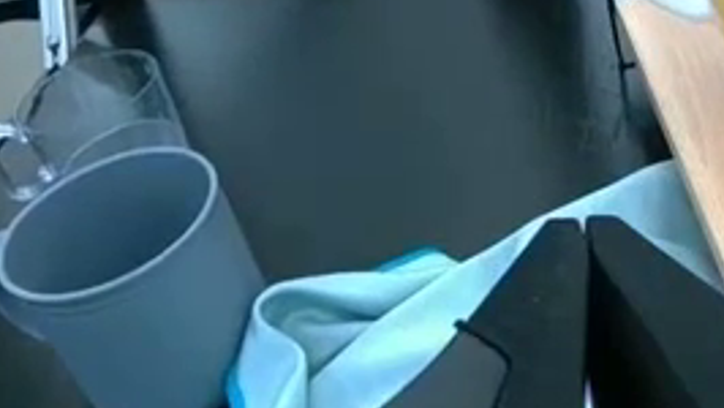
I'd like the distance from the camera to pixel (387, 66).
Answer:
The camera is 560 millimetres from pixel (387, 66).
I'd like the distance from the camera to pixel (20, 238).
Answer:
The camera is 371 millimetres from pixel (20, 238).
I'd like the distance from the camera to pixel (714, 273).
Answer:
The camera is 337 millimetres from pixel (714, 273).
